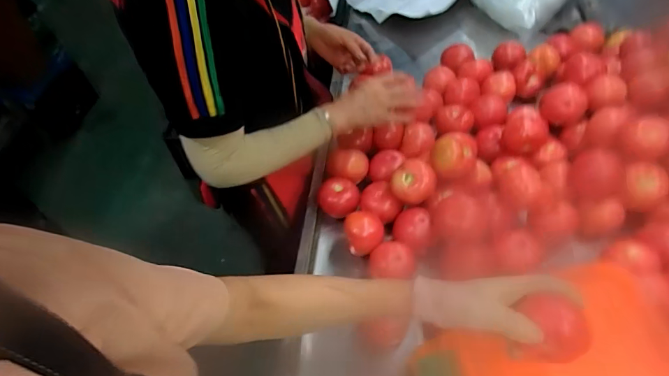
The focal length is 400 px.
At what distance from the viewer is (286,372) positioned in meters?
0.57

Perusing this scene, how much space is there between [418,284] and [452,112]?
1.451 ft

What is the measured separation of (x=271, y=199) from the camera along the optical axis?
0.75 m

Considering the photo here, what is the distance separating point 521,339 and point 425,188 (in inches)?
12.19

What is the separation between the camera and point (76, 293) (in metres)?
0.23

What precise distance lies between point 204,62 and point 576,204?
581 millimetres

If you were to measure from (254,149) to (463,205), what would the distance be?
0.33 metres

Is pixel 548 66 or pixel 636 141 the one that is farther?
pixel 548 66

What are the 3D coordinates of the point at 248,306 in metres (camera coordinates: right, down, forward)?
(-0.094, 0.129, 0.433)

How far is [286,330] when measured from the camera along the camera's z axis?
45.0 centimetres

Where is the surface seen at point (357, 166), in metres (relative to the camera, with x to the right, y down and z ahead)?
(0.042, -0.038, 0.705)

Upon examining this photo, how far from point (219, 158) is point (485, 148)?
48.6 cm

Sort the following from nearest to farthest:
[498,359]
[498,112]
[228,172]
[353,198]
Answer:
[498,359]
[228,172]
[353,198]
[498,112]

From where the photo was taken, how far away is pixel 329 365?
570 mm

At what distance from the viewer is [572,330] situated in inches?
14.69

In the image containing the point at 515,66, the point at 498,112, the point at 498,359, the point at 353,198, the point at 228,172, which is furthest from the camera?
the point at 515,66

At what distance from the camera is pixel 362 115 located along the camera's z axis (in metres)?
0.67

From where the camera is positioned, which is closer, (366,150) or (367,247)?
(367,247)

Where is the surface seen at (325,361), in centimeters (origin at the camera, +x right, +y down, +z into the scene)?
(-1.3, 25.1, 57.4)

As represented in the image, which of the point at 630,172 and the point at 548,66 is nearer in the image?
the point at 630,172

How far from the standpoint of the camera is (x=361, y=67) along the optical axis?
79.4cm

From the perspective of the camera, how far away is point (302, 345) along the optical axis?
58.6 cm

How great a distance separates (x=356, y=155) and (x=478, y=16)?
653mm
